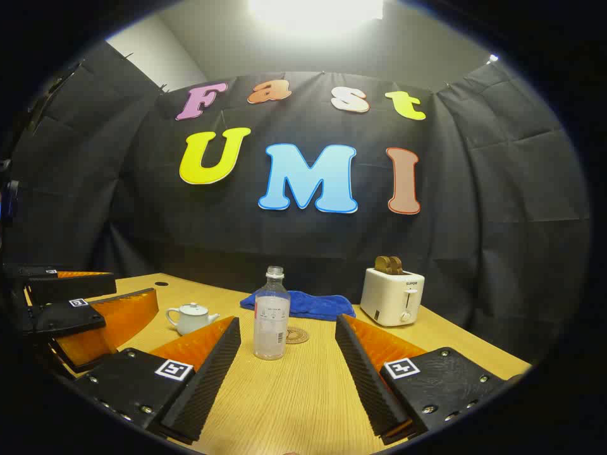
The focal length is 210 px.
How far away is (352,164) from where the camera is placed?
0.725 metres

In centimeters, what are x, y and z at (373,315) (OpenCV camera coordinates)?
(21.1, 29.1, 51.5)

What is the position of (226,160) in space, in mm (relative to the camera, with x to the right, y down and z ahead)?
(-311, -312, 736)

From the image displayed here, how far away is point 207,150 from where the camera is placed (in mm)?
769

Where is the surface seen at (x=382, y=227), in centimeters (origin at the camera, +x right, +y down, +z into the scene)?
(29.0, -0.3, 69.3)

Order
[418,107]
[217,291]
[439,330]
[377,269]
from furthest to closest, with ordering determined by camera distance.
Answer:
1. [418,107]
2. [217,291]
3. [377,269]
4. [439,330]

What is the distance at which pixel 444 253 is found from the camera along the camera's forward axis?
66.7 centimetres

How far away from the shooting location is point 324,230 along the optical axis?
69.5 centimetres

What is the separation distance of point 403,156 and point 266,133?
1.935 ft

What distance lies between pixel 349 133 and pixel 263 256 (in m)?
0.665

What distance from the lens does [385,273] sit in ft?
1.681

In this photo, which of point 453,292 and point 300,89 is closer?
point 453,292

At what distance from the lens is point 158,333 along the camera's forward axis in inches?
10.77

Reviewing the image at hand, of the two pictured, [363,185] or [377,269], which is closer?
[377,269]

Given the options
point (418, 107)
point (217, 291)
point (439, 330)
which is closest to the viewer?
point (439, 330)

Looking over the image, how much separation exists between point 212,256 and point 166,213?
314 millimetres

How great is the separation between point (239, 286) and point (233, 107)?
0.974 metres

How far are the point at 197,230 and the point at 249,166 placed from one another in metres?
0.358

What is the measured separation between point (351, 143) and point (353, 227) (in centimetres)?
38.8

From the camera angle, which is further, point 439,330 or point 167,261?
point 167,261

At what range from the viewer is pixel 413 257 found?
679 millimetres

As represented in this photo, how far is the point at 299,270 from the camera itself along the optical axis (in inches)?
27.28

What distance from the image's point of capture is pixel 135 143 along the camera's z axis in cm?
76.6
